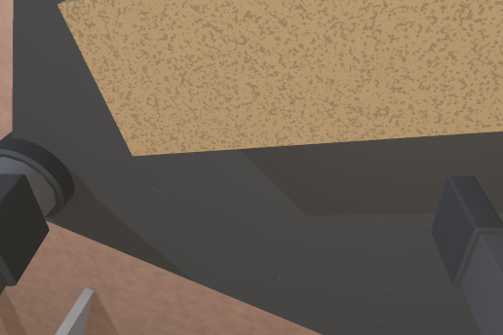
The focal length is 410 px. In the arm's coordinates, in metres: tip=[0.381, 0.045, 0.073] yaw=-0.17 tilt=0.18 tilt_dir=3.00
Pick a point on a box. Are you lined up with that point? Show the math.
Box: pixel (333, 31)
Going straight down, the gripper lands at: (299, 35)
Error right in the picture: about 0.016 m
Error up in the picture: about 0.003 m
Picture right, in the arm's axes = (cos(yaw), sin(yaw)) = (cos(-0.17), sin(-0.17)) = (0.986, -0.169)
Picture up, in the arm's axes = (-sin(yaw), cos(yaw)) = (0.169, 0.986)
Move = error right * picture right + error up * picture up = 0.016 * (0.986, -0.169) + 0.003 * (0.169, 0.986) = (0.016, 0.000) m
New position = tip + move = (0.381, 0.045) + (0.016, 0.000) = (0.397, 0.045) m
Length of the move = sqrt(0.016^2 + 0.000^2) = 0.016 m
Lined up (within 0.02 m)? 0.016 < 0.02, so yes
